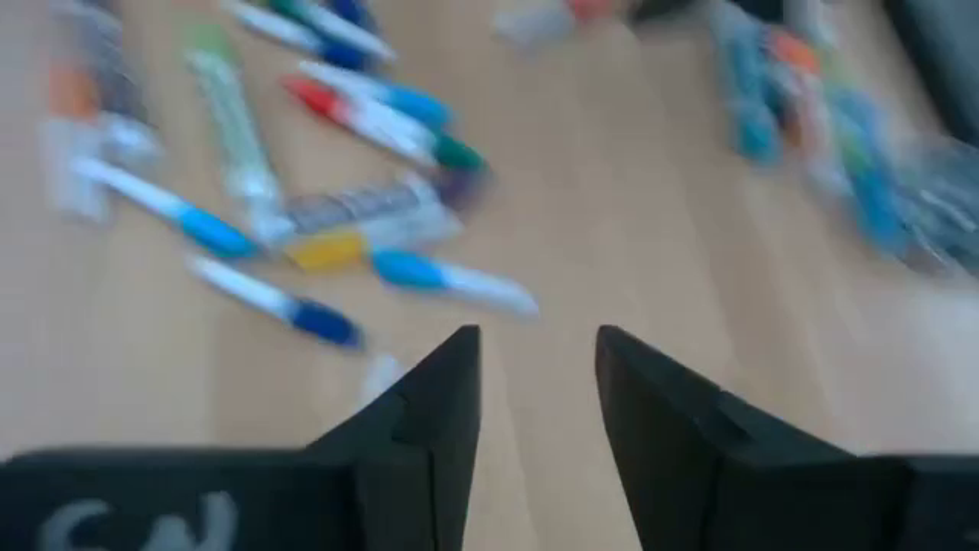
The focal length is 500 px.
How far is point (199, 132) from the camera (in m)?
0.27
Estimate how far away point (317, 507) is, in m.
0.04
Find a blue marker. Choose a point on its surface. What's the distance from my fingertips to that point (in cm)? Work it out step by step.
Where the fingertips would meet: at (535, 360), depth ≈ 10.9 cm
Blue marker: at (202, 227), depth ≈ 24.6 cm
Ahead = object depth - fingertip depth = 24.6 - 10.9 = 13.7 cm
Right of the fingertips ≈ -15.2 cm
Down from the fingertips ≈ -4.2 cm
Total distance = sqrt(ahead^2 + right^2 + down^2) = sqrt(13.7^2 + (-15.2)^2 + (-4.2)^2) = 20.9 cm
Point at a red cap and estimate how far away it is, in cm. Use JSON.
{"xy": [321, 98], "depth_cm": 28.3}
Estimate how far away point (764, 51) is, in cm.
36.0
